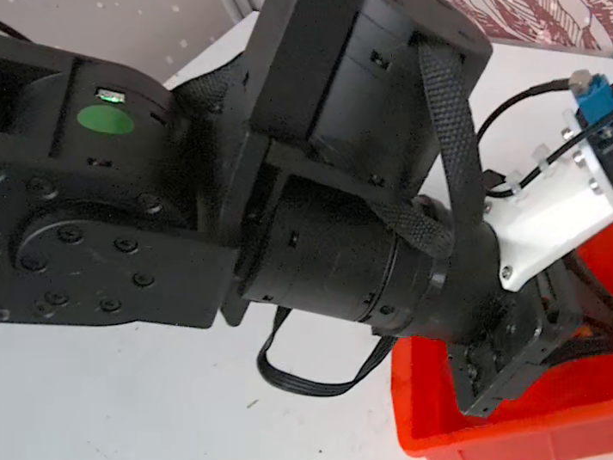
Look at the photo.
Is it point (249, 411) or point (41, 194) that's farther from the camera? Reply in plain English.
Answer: Checking point (249, 411) against point (41, 194), the farther from the camera turns out to be point (249, 411).
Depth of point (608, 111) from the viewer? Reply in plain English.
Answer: The depth of point (608, 111) is 21.0 cm.
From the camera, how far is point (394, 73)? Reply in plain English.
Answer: The camera sees point (394, 73) at a depth of 18.3 cm.
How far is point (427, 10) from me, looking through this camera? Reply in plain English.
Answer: In this image, the depth of point (427, 10) is roughly 18.9 cm.
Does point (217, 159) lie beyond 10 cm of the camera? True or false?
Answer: True
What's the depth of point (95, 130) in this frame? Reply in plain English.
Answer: Along the camera's viewing axis, point (95, 130) is 20.5 cm out.
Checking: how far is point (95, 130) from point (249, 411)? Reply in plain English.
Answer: distance from point (95, 130) to point (249, 411) is roughly 25.4 cm
